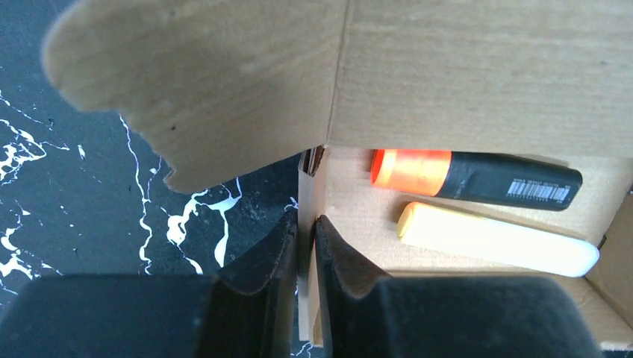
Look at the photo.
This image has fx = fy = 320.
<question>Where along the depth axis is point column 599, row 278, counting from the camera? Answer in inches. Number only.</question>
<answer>7.3</answer>
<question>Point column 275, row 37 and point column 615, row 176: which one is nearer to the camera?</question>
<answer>point column 275, row 37</answer>
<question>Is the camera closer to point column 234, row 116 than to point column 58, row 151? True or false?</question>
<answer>True.</answer>
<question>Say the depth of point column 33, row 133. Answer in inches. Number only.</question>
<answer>6.4</answer>
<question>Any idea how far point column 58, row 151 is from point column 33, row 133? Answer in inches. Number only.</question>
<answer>0.5</answer>
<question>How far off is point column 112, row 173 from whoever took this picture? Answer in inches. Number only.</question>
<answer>6.8</answer>
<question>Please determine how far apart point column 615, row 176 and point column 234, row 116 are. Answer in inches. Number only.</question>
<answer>8.0</answer>
